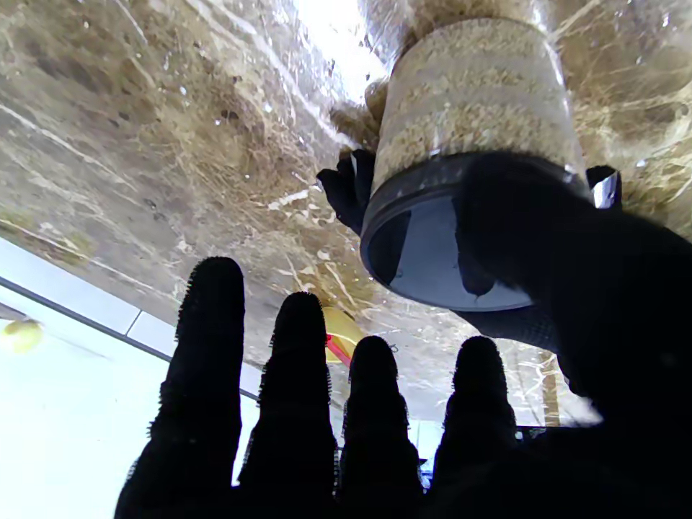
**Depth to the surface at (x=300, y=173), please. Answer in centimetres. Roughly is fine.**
26 centimetres

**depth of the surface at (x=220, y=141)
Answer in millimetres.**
250 millimetres

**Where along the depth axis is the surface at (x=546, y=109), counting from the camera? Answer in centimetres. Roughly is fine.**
13 centimetres

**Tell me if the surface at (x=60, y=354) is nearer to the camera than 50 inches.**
yes

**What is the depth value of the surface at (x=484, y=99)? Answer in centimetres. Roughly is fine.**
13 centimetres

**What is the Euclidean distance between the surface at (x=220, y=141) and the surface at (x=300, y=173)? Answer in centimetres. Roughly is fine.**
5 centimetres

